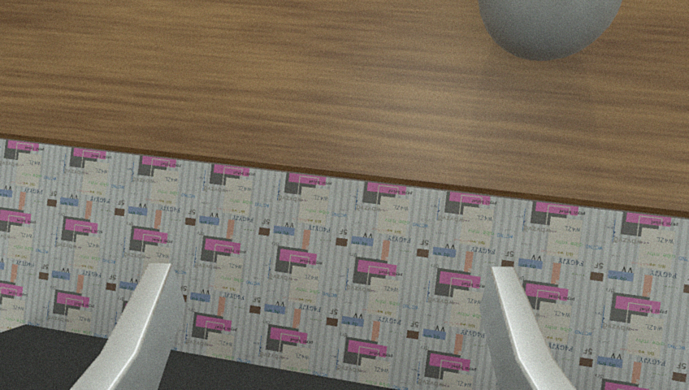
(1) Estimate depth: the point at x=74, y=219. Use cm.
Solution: 100.1 centimeters.
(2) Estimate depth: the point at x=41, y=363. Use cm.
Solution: 83.4 centimeters.
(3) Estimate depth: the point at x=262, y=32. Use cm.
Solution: 17.8 centimeters.
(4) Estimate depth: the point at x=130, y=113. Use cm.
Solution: 18.5 centimeters.
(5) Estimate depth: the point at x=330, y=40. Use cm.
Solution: 17.4 centimeters.
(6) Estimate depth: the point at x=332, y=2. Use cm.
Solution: 17.4 centimeters.
